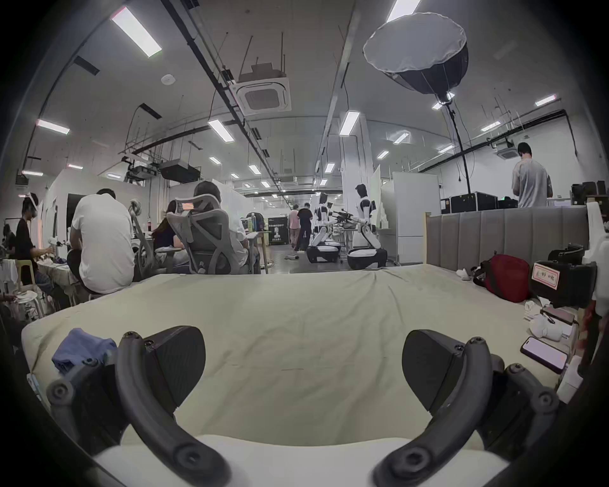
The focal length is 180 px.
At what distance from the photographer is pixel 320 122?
5.478 metres

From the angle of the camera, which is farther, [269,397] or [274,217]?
[274,217]

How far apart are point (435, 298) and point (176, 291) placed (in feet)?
3.761

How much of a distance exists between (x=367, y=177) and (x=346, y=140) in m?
1.603

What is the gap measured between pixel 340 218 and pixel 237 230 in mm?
2531

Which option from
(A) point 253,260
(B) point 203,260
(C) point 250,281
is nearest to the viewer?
(C) point 250,281

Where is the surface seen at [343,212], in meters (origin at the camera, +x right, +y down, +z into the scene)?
(0.670, -0.547, 3.023)

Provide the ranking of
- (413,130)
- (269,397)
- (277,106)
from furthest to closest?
(413,130), (277,106), (269,397)

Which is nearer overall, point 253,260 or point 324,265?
point 253,260

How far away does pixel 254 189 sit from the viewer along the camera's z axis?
299.33 inches

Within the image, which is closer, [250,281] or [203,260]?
[250,281]

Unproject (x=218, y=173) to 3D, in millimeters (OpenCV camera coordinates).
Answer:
(-3619, -2929, 6621)

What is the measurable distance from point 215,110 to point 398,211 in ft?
17.114

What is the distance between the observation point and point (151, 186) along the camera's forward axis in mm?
5248

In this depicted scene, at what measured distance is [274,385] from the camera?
254 mm

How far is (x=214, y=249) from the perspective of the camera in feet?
3.885

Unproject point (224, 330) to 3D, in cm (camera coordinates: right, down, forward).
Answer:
(-22.7, 24.3, 44.0)

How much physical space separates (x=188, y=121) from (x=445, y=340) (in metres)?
6.512

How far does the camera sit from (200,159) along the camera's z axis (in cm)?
601.8

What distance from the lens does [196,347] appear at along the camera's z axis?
7.8 cm

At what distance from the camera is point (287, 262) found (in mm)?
4234

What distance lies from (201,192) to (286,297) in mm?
885

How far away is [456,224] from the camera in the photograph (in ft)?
2.667
